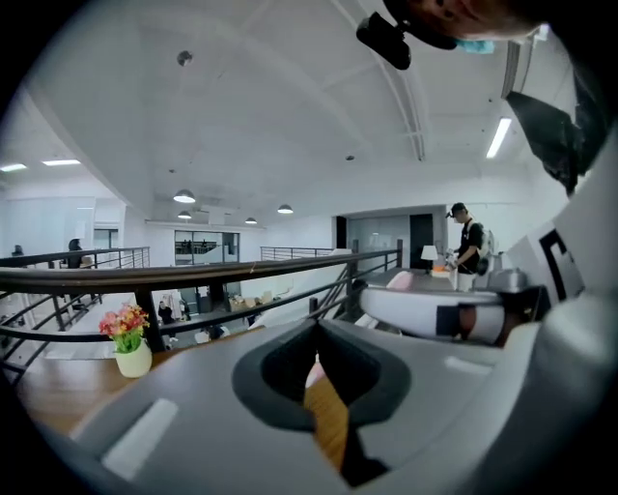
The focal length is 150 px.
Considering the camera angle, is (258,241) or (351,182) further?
(258,241)

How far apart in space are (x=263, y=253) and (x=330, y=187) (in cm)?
476.8

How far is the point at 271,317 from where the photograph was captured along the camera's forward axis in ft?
7.505

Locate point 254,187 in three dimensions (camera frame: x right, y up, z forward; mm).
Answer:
(-2215, 2267, 5063)

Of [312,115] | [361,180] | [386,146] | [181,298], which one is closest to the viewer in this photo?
[312,115]

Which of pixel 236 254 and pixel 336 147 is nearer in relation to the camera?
pixel 336 147

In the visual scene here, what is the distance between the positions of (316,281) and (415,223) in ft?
14.597

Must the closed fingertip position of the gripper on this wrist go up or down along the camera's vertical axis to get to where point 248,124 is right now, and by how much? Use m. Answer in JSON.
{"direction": "up", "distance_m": 2.520}

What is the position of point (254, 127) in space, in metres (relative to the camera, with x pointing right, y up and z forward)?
(-1.201, 2.461, 2.369)

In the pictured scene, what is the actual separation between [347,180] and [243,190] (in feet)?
13.006

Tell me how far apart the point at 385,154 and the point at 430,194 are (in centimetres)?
159.2

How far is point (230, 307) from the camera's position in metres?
6.274

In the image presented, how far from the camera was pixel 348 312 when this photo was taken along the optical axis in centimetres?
128.6

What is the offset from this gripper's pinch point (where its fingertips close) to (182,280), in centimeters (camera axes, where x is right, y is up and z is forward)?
(-45.8, -6.5, 28.9)

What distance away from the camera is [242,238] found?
6878 mm

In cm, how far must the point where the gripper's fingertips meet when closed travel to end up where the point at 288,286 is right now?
906.7

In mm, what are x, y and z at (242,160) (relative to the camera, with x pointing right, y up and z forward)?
(-1955, 2398, 3484)

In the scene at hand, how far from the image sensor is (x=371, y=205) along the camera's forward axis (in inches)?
163.79

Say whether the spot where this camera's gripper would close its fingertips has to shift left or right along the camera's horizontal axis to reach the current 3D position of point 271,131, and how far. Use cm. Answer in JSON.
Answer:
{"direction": "left", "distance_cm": 88.1}

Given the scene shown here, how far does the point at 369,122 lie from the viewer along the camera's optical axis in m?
2.256

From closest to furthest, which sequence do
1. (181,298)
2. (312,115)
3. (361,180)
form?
(312,115), (361,180), (181,298)

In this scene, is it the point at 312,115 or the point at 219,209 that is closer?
the point at 312,115

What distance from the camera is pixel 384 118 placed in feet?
6.809

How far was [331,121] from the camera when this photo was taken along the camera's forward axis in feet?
7.650

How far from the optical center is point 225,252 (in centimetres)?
662.1

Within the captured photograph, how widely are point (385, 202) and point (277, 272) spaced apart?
4176mm

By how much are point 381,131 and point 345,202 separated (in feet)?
8.058
